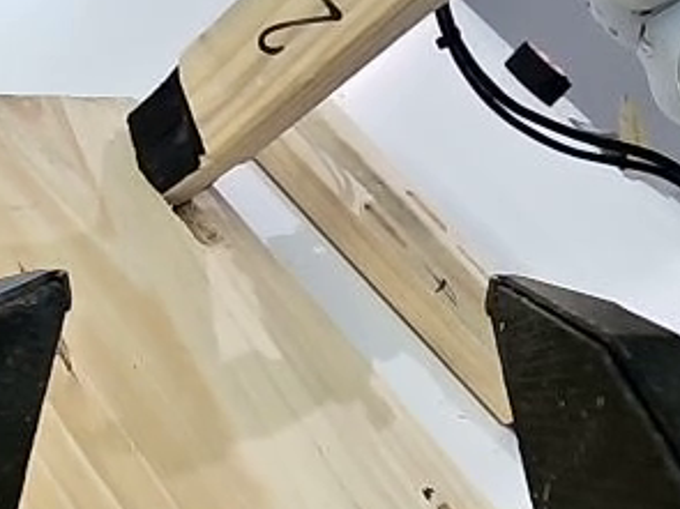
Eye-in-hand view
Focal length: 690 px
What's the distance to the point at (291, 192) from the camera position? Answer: 33.6 centimeters
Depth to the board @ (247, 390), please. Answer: 18.5 centimeters
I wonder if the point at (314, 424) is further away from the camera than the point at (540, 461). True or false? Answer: true
